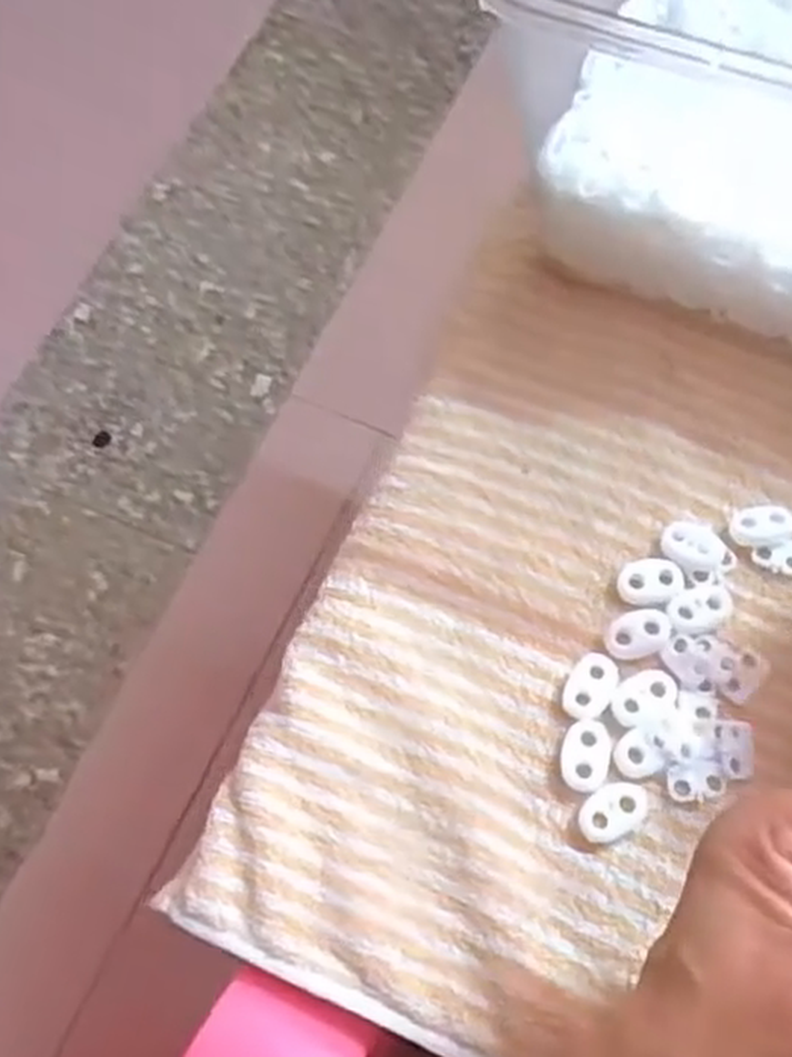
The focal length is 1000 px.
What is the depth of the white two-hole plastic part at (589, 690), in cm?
32.9
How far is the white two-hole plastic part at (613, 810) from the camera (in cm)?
31.6
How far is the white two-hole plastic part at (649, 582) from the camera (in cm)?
34.1
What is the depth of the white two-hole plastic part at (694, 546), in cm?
34.7
